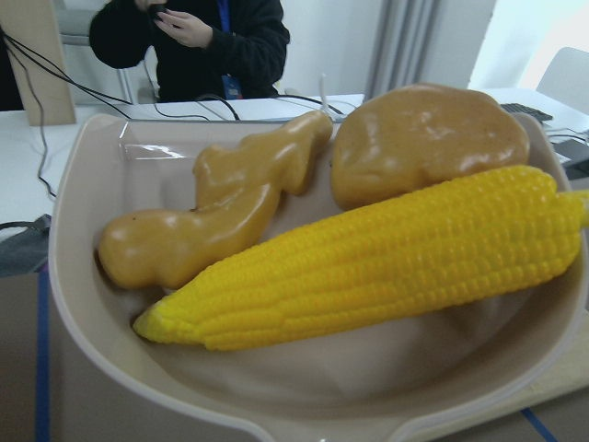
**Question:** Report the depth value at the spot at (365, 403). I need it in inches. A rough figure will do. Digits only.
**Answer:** 7

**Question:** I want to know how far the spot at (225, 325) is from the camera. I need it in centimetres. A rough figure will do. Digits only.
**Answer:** 16

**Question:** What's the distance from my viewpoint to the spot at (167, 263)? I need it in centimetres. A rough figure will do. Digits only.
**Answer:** 18

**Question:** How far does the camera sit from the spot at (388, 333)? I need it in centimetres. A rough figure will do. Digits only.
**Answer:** 20

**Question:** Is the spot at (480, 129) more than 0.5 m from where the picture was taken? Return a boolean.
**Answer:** False

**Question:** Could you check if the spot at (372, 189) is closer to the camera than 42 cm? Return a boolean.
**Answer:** True

